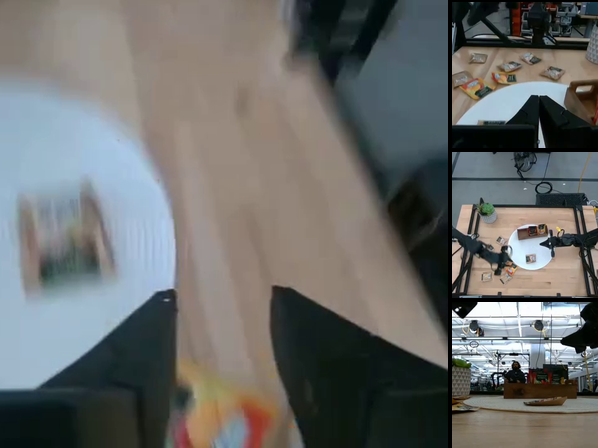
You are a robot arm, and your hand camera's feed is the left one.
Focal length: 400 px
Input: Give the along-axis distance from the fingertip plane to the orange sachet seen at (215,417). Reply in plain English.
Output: 3.6 inches along the approach axis.
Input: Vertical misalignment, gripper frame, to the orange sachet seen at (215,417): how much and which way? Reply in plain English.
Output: Nudge it 5.3 inches down.
